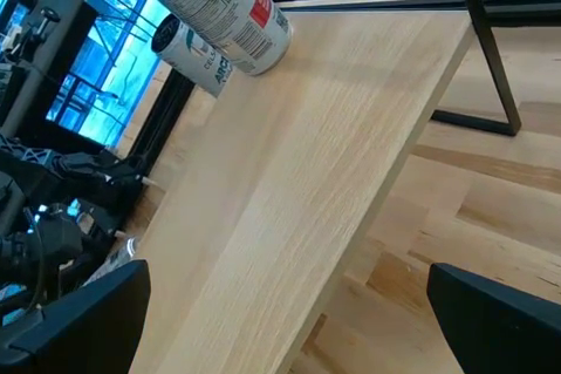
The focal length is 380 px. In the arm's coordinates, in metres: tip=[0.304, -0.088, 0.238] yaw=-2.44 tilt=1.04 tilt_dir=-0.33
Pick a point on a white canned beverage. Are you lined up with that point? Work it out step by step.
White canned beverage: pixel (244, 27)
Spot straight below the gripper: (430, 326)
Gap right in the image ≈ -0.073 m
Gap up in the image ≈ 0.216 m
Image right, in the arm's axes = (cos(yaw), sin(yaw)) = (cos(-2.44), sin(-2.44)) = (-0.764, -0.645)
Image up, in the arm's axes = (-sin(yaw), cos(yaw)) = (0.645, -0.764)
Move = gap right · image right + gap up · image up = -0.073 · (-0.764, -0.645) + 0.216 · (0.645, -0.764) = (0.195, -0.118) m
Target = tip + move = (0.304, -0.088) + (0.195, -0.118) = (0.499, -0.206) m
Distance to move = √(0.195² + (-0.118)²) = 0.228 m
Lined up (within 0.02 m)? 0.228 ≥ 0.02, so no
